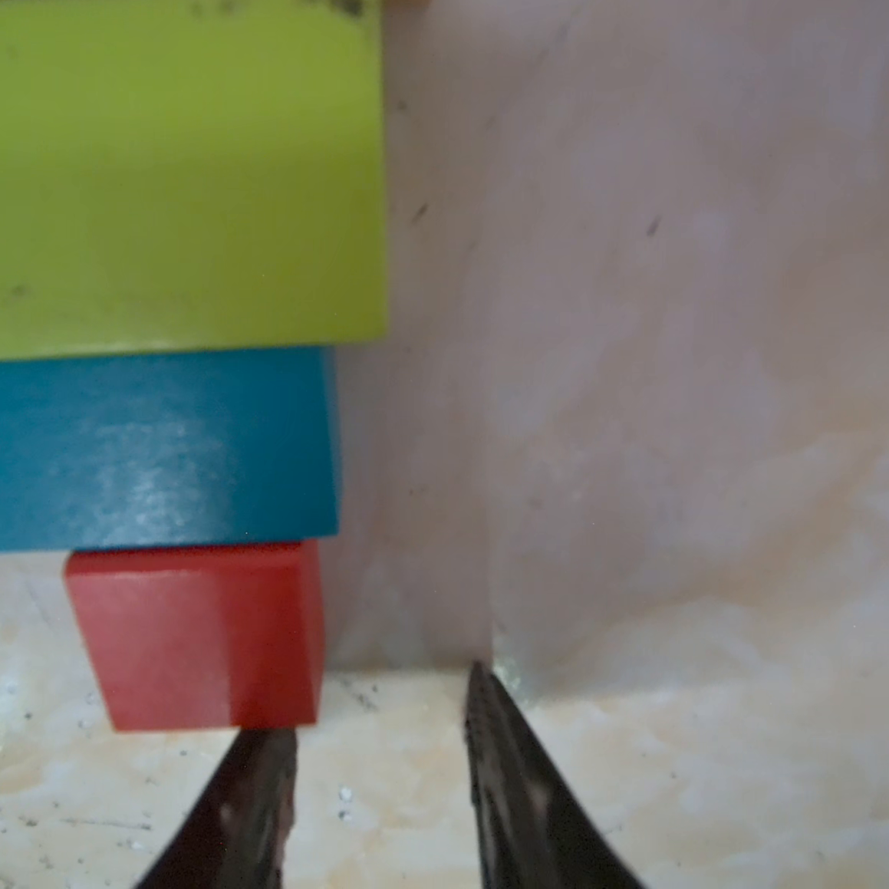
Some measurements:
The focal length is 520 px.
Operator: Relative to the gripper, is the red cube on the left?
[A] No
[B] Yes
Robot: B
